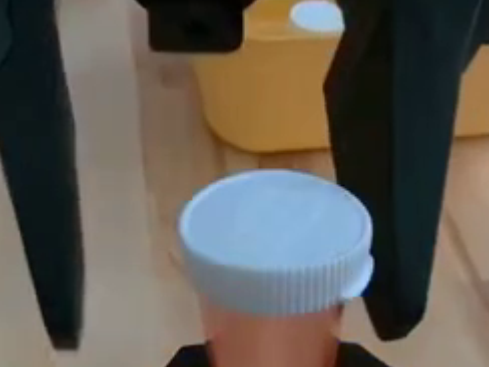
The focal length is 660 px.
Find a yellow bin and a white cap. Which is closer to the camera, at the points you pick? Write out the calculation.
Yellow bin: at (261, 81), depth ≈ 29.1 cm
White cap: at (275, 225), depth ≈ 8.5 cm
Comparison: 8.5 < 29.1
Closer to the camera: white cap
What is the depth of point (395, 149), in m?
0.096
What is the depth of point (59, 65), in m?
0.097
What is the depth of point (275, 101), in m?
0.302
